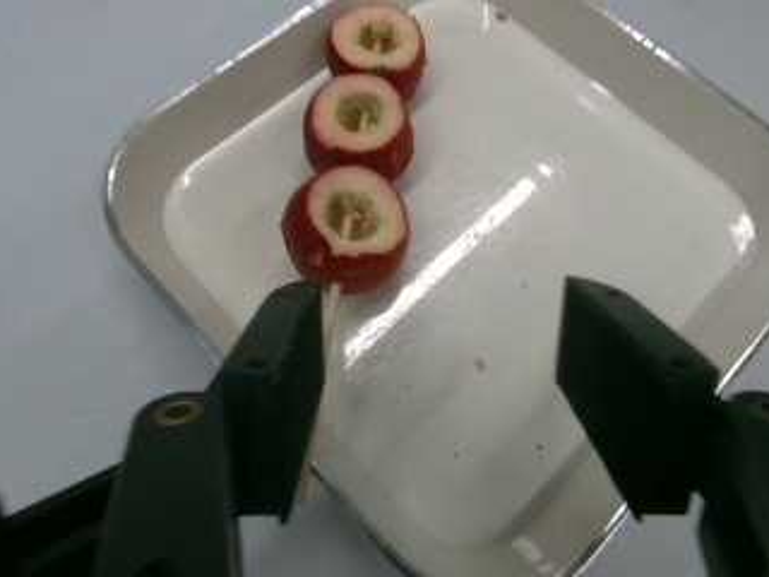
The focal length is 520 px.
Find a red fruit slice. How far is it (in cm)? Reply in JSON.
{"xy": [347, 195], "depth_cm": 12.6}
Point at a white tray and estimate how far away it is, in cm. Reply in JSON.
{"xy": [594, 174], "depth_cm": 15.6}
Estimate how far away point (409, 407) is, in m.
0.130
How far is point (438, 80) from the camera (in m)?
0.166
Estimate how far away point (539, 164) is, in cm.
15.7
